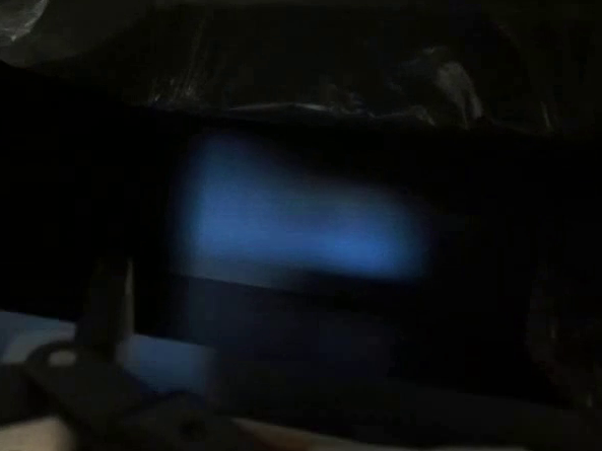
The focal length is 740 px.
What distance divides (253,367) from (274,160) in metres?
0.482

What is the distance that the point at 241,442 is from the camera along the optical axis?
9.0cm

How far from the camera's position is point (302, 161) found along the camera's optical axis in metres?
0.682

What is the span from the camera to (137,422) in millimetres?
92

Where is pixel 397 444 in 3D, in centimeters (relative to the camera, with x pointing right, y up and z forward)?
(2.4, -5.7, 20.4)

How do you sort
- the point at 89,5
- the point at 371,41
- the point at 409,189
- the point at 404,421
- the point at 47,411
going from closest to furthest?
1. the point at 47,411
2. the point at 404,421
3. the point at 89,5
4. the point at 371,41
5. the point at 409,189

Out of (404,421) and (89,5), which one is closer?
(404,421)

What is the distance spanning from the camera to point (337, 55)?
61.2 cm

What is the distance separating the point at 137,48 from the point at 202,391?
1.364ft

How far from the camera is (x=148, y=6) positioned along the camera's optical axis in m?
0.556

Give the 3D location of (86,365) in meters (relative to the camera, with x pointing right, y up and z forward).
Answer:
(-0.032, -0.021, 0.111)

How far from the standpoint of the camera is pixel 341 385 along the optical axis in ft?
0.687

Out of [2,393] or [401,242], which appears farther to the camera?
[401,242]

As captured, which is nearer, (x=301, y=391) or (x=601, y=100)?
(x=301, y=391)

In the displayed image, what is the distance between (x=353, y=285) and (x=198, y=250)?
146 mm

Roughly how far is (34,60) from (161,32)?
6.76 inches

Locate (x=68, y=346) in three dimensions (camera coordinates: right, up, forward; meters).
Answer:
(-0.037, -0.019, 0.115)

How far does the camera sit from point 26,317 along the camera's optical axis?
237 millimetres

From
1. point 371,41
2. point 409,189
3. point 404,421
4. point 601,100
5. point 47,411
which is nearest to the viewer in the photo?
point 47,411

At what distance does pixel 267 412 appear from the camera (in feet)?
0.696

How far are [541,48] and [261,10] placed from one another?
8.58 inches

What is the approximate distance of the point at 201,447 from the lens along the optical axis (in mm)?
89

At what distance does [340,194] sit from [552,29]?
221 millimetres
